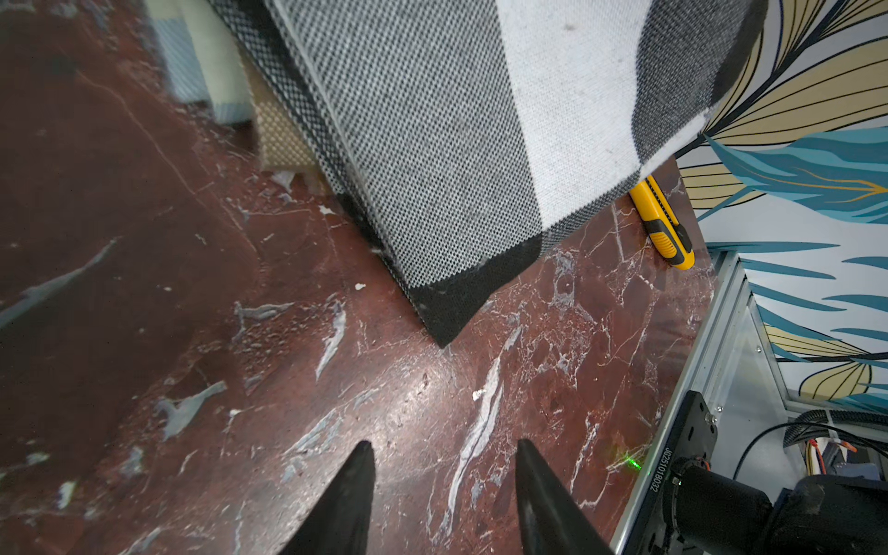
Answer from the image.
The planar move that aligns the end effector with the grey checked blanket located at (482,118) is 2 centimeters right and 8 centimeters up.
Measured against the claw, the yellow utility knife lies right.
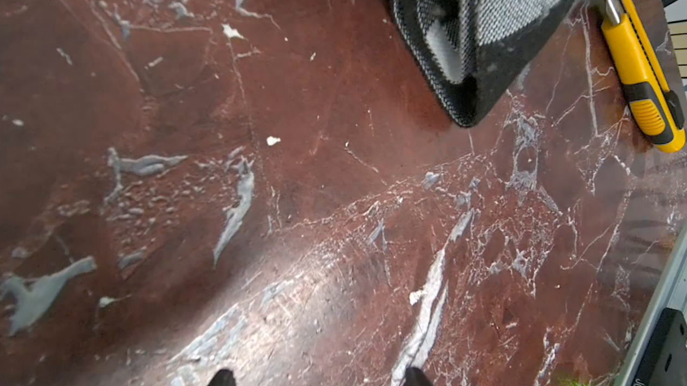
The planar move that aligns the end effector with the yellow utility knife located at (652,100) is 25 centimeters right and 1 centimeter up.
